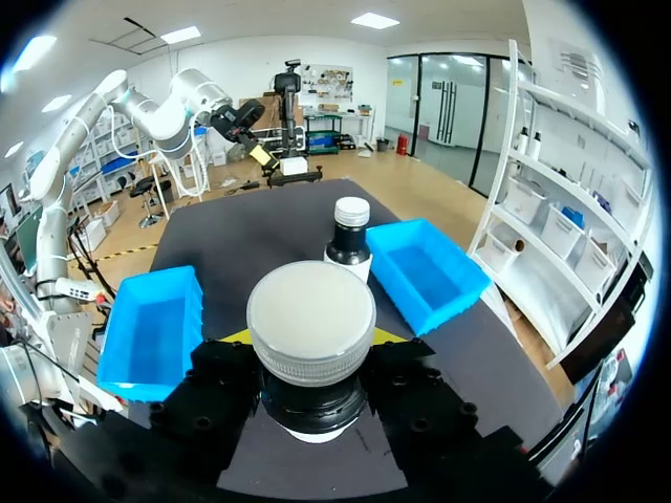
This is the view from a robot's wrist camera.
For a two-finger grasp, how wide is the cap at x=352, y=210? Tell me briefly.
My estimate is 3.9 cm.
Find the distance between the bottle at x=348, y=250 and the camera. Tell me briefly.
About 27.0 cm.
